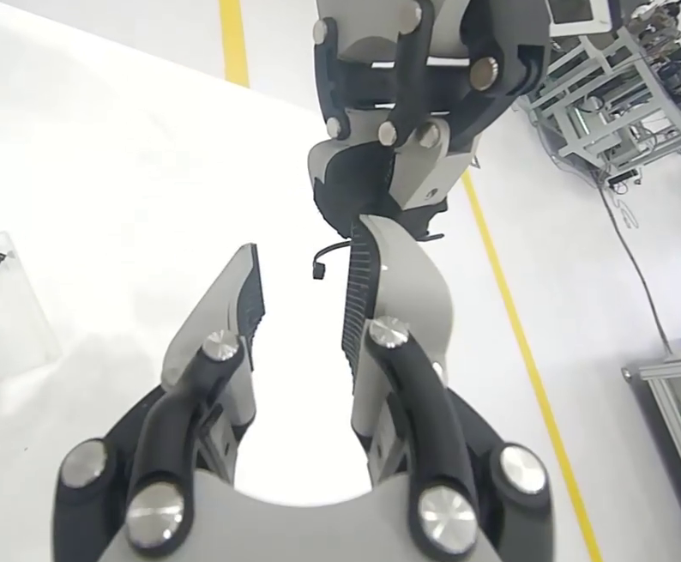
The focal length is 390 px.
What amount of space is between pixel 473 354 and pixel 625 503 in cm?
126.0

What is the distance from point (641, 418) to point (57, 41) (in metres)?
3.42

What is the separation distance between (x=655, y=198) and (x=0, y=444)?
6.08m

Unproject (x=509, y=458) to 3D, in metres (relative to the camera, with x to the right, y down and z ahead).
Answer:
(0.028, 0.030, 0.072)

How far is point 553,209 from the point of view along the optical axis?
308.8cm

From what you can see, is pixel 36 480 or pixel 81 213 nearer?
pixel 36 480

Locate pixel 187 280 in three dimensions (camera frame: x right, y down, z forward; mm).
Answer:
(-147, -3, 353)

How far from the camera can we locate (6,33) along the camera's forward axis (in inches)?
11.90

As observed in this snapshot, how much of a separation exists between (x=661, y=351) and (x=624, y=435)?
49.68 inches

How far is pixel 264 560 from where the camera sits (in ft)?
0.18

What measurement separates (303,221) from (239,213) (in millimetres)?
91

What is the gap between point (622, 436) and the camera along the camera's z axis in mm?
2511

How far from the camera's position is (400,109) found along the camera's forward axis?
125mm

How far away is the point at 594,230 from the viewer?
11.409 ft

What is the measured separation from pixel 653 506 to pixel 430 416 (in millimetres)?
3176

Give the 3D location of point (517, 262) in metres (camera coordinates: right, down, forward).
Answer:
(1.067, -0.135, 2.444)

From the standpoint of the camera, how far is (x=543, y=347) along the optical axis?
2.30 metres

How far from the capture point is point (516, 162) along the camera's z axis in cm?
296.0

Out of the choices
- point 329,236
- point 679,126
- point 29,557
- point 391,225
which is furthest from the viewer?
point 679,126

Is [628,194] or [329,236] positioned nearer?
[329,236]

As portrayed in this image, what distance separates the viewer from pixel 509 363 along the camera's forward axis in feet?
6.69

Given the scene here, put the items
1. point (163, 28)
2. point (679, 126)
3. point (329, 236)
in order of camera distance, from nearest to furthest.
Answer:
point (329, 236)
point (163, 28)
point (679, 126)

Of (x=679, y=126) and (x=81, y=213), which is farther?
(x=679, y=126)
